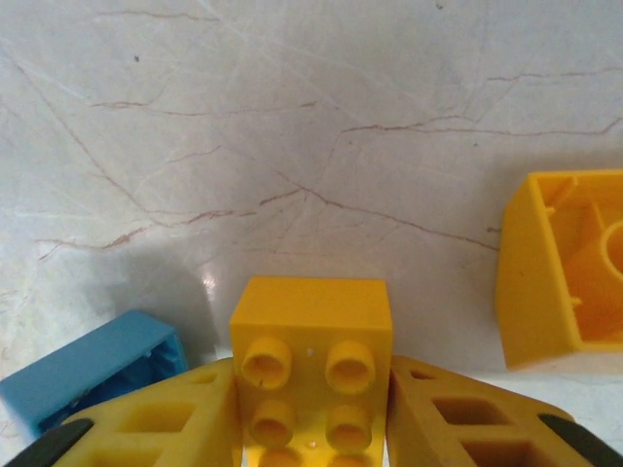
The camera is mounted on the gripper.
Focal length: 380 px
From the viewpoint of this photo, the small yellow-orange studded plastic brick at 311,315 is 7.5 centimetres away.
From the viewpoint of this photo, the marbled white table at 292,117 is 7.7 centimetres away.
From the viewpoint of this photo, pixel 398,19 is 6.9 centimetres away.
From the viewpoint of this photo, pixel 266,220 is 8.6 centimetres away.
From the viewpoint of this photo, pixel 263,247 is 8.9 centimetres away.
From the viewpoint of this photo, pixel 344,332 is 7.2 centimetres away.
